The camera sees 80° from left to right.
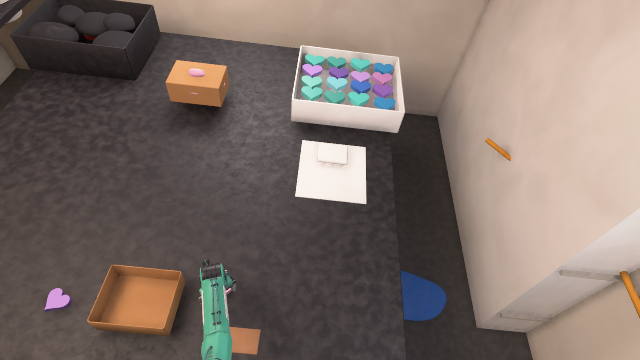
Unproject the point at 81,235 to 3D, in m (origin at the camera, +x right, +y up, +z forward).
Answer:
(-1.017, -0.237, 1.623)

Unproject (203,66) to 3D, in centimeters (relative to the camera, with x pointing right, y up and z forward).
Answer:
(-63.9, 62.3, 208.9)

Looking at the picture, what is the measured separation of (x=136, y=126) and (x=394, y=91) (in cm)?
150.5

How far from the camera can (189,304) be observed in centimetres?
148.8

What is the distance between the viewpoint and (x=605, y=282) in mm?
1695

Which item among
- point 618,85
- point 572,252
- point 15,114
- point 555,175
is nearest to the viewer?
point 618,85

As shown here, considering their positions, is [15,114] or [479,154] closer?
[15,114]

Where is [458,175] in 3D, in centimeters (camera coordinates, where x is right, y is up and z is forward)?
(101.6, 3.3, 279.3)

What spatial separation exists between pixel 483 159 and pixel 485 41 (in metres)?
0.83

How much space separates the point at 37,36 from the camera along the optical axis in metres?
2.14

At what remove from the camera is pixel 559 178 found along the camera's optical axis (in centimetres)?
167.2

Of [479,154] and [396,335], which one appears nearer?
[396,335]

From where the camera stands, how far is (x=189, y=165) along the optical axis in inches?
75.07

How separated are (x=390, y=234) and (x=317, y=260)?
1.216 feet

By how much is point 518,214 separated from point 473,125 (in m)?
0.87

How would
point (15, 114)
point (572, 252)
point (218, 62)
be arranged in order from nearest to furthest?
point (572, 252) < point (15, 114) < point (218, 62)

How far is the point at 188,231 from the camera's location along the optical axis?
1.68m

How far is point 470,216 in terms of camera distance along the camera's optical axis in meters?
2.52

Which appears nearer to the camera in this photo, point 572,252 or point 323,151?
point 572,252

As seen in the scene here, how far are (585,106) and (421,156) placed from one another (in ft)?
5.11

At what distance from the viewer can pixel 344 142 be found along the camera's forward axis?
2105mm

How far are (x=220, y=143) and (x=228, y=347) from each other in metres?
1.19

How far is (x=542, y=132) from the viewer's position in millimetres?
1831
